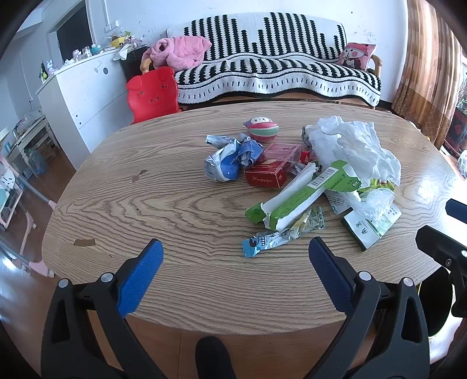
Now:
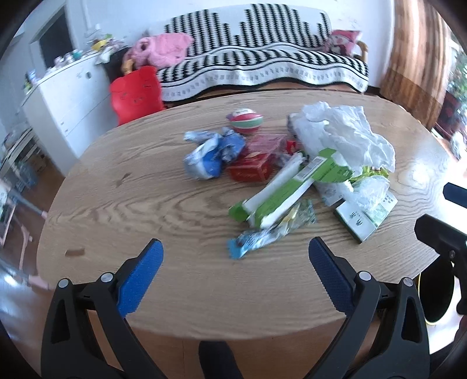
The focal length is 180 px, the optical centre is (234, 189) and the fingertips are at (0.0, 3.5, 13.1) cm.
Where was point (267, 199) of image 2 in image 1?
[282, 203]
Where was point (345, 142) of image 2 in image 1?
[356, 156]
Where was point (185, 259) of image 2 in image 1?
[198, 255]
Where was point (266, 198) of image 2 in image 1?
[281, 202]
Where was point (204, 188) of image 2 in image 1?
[221, 190]
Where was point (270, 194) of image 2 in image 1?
[285, 199]
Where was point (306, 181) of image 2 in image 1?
[318, 189]
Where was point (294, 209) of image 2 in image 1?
[305, 214]
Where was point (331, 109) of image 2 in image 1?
[345, 124]
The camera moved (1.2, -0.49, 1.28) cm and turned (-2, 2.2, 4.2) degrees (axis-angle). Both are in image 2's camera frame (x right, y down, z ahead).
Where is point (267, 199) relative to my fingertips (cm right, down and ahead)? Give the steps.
In image 1: (282, 203)
Lens distortion: small
Corrected for the turn = (282, 203) rotated by (2, -2.2, -4.2) degrees = (275, 193)
Shift in x = 275 - 267 = 8 px, too small to triangulate
Depth: about 17.1 cm
Right of the camera = (x - centre x) * depth / focal length = (267 - 234) * 17.1 / 180 = 3.1 cm
Down from the camera = (y - centre y) * depth / focal length = (199 - 189) * 17.1 / 180 = 0.9 cm
From the fingertips = (right, down, depth) - fingertips = (3.1, 0.9, 17.1) - (0.0, 3.5, 13.1) = (3.1, -2.6, 4.0) cm
Between the fingers? no
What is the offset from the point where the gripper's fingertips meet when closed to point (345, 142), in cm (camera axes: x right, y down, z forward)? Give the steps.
In image 1: (356, 156)
Lens distortion: too large to triangulate
Depth: about 16.5 cm
Right of the camera: about 12.3 cm
Down from the camera: about -5.1 cm
From the fingertips = (right, down, depth) - fingertips = (12.3, -5.1, 16.5) - (0.0, 3.5, 13.1) = (12.3, -8.6, 3.4) cm
Between the fingers? no
